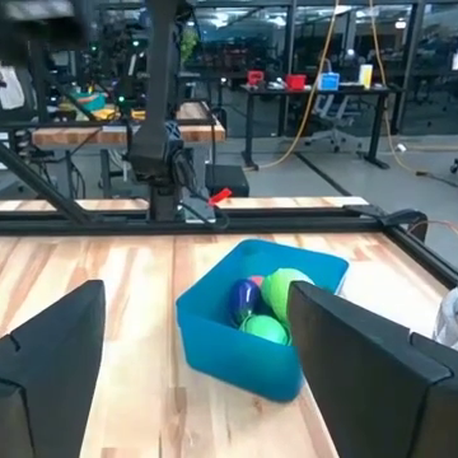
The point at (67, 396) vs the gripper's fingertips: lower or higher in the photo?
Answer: In the photo, the point at (67, 396) appears lower than the gripper's fingertips.
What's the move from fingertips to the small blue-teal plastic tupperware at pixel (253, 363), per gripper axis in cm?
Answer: Should be 6.0 centimeters right, 17.5 centimeters down and 18.9 centimeters forward.
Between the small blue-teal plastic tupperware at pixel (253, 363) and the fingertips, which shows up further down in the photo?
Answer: The small blue-teal plastic tupperware at pixel (253, 363) is further down in the photo.
